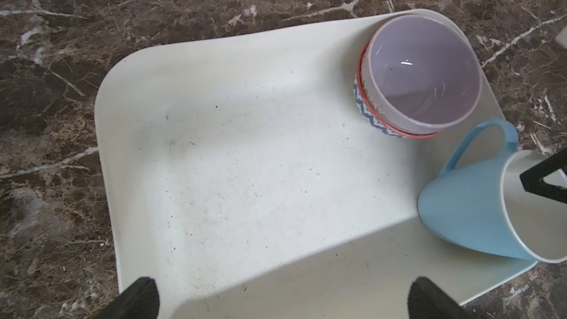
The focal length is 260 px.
how much do we shift the wrist sideways to center the fingers on the light blue mug at x=477, y=208 Should be 168 mm to the right.
In the direction the fingers point, how far is the light blue mug at x=477, y=208 ahead of the jaws? Looks like 109 mm.
